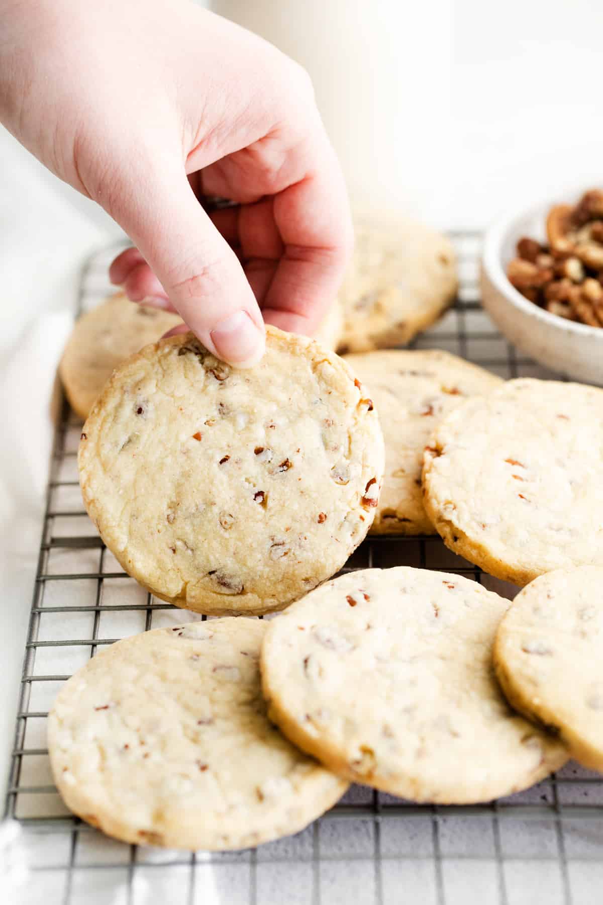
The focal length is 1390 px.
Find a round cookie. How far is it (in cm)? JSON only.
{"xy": [233, 471], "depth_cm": 37.3}
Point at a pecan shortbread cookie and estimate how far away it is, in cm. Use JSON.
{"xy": [401, 686], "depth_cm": 32.8}
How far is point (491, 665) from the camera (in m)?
0.34
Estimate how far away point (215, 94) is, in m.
0.37
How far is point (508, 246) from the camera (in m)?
0.49
